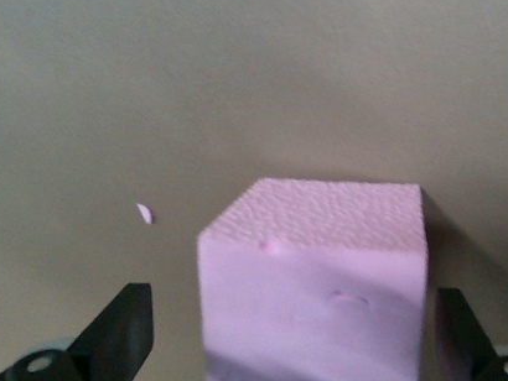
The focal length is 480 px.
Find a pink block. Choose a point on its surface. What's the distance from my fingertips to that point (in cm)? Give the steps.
Where the fingertips would meet: pixel (294, 311), depth: about 16.4 cm
Pink block: pixel (314, 266), depth: about 11.5 cm
Forward = object depth - fingertip depth = 11.5 - 16.4 = -4.9 cm
Right of the fingertips: about 0.8 cm
Down from the fingertips: about -2.9 cm
Total distance = sqrt(forward^2 + right^2 + down^2) = sqrt((-4.9)^2 + 0.8^2 + (-2.9)^2) = 5.7 cm
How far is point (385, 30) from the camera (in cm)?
16.3
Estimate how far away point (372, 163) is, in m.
0.17
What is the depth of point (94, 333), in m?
0.12
